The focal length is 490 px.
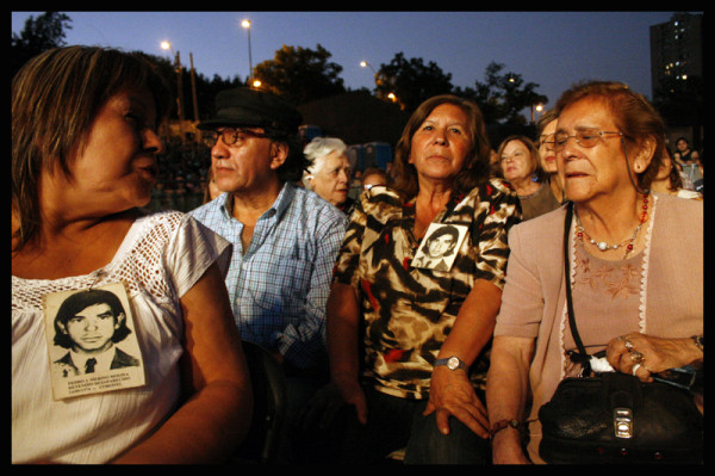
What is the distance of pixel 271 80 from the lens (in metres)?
41.9

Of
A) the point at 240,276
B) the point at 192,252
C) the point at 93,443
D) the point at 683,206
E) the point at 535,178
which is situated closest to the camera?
the point at 93,443

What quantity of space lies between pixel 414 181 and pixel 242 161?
1.11m

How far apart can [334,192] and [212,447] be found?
382cm

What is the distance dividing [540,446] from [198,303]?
1.15 metres

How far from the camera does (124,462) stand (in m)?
1.24

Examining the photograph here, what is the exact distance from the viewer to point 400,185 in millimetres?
2783

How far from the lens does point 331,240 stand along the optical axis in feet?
9.50

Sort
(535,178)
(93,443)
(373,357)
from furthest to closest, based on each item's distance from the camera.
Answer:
(535,178) → (373,357) → (93,443)

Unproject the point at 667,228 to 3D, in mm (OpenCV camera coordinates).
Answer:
(1119, -34, 1770)

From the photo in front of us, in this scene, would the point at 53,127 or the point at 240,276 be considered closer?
the point at 53,127

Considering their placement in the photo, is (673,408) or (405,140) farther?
(405,140)

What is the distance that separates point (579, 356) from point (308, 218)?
172 centimetres

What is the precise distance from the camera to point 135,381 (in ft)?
4.15

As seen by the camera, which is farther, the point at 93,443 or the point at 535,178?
the point at 535,178

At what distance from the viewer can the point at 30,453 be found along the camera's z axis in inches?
47.1

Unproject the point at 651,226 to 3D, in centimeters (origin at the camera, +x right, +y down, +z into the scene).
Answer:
(108, -4, 180)

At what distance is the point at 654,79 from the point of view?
3152 mm

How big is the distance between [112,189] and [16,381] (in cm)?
55

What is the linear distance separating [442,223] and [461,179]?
324mm

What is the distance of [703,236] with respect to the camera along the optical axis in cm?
166

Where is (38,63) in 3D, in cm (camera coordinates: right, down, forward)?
(-86, -47, 133)

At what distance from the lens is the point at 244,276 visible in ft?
9.25
